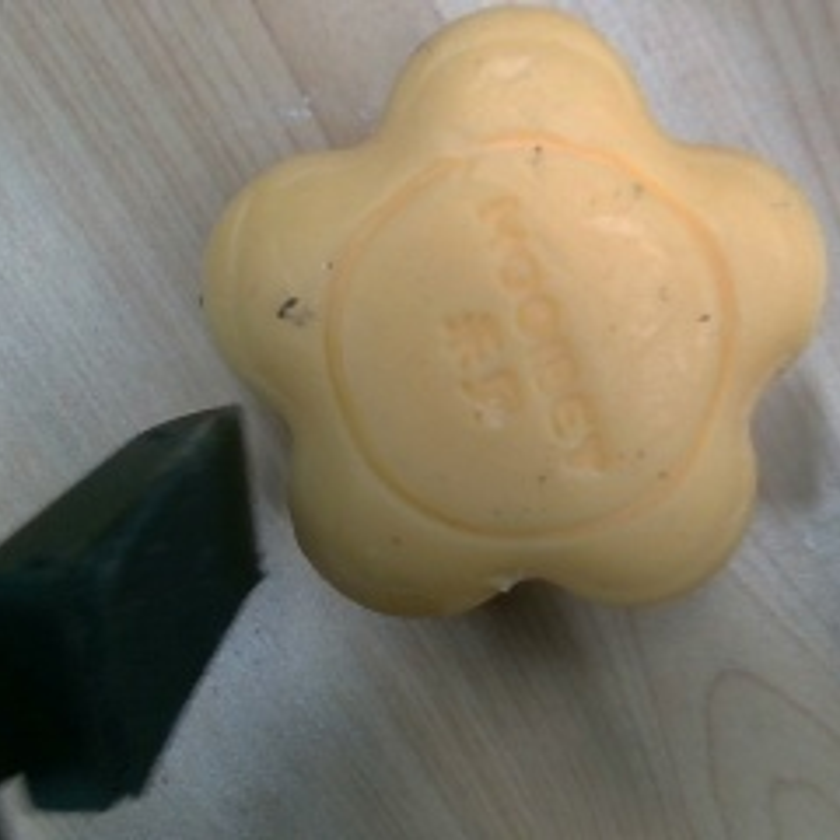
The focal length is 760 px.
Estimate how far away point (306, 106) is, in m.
0.10
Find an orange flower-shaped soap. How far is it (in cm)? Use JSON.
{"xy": [519, 316], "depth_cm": 6.3}
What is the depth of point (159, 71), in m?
0.10
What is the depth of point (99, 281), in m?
0.10
